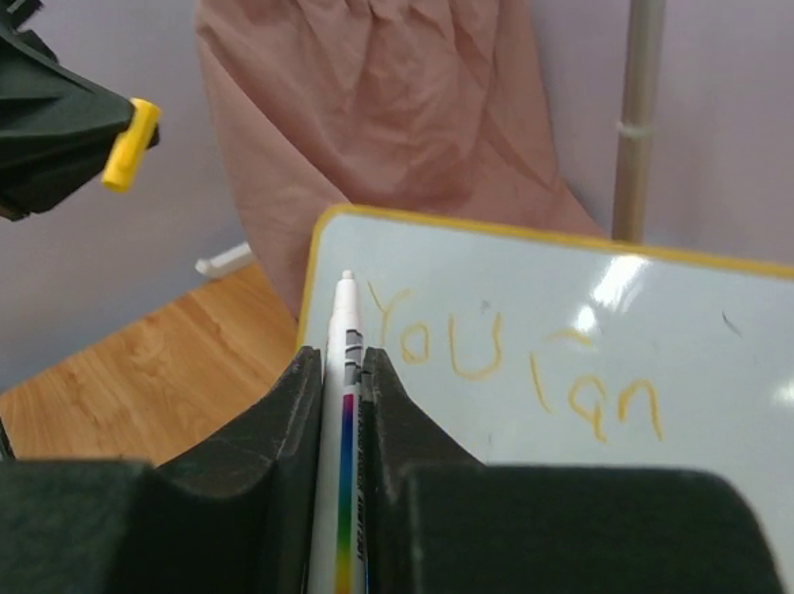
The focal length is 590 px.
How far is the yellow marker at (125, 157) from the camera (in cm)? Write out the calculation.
Actual span ≈ 4.0 cm
Edge pixels: (112, 190), (148, 102)
Apparent span = √((148 - 112)² + (190 - 102)²) = 95 px
Distance from the camera = focal length × actual span / apparent span = 590 × 4.0 / 95 = 24.8 cm
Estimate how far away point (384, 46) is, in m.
0.543
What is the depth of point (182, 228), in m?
0.830
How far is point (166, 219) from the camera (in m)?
0.810
